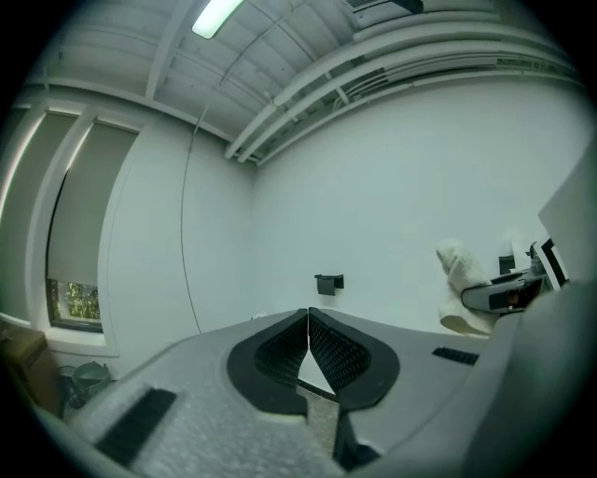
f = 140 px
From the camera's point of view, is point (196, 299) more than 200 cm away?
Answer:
No.
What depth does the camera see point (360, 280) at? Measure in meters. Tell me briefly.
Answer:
Point (360, 280) sits 0.849 m from the camera.
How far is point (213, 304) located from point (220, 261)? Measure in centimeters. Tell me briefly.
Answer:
Measured point to point, point (213, 304) and point (220, 261) are 45.2 cm apart.
